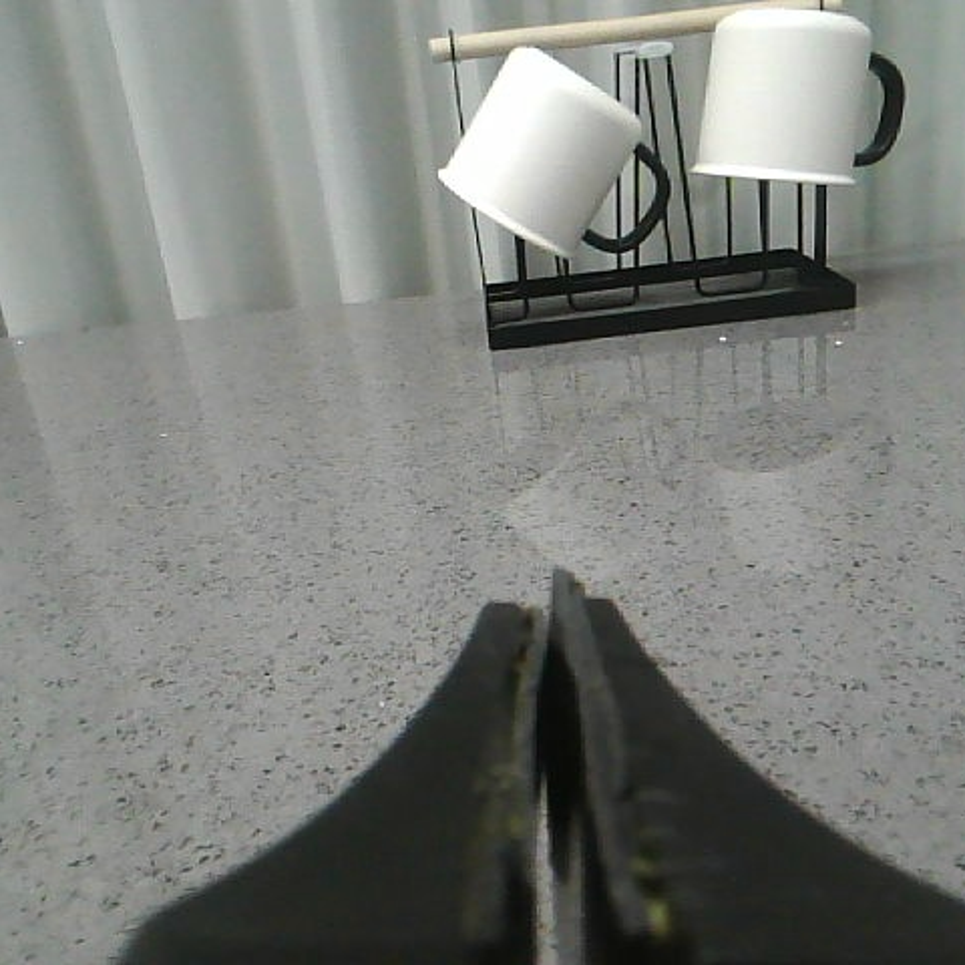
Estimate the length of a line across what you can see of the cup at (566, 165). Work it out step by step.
Actual span ≈ 8.7 cm
Edge pixels: (521, 235), (610, 97)
Apparent span = √((610 − 521)² + (235 − 97)²) = 164 px
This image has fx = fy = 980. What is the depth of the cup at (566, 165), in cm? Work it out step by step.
Distance = focal length × actual span ÷ apparent span = 980 × 8.7 ÷ 164 = 52.0 cm
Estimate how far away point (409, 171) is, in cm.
76.5
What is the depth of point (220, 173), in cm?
74.6
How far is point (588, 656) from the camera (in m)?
0.102
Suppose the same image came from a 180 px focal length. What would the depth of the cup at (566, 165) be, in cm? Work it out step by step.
Distance = focal length × actual span ÷ apparent span = 180 × 8.7 ÷ 164 = 9.5 cm
